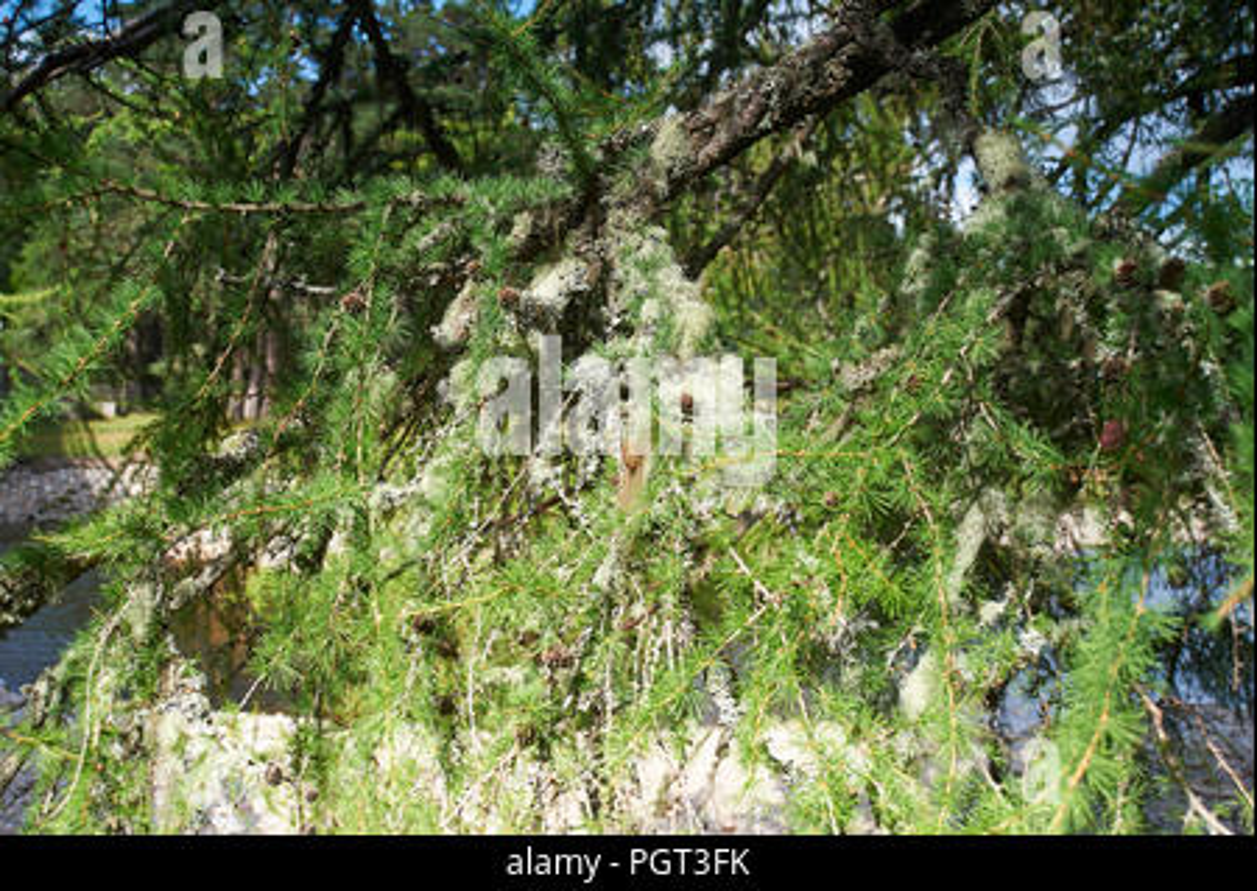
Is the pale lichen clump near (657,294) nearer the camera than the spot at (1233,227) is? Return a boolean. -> False
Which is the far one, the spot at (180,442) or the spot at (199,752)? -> The spot at (180,442)
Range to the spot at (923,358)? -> ~1.35m
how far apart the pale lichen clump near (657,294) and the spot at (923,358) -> ~0.30m
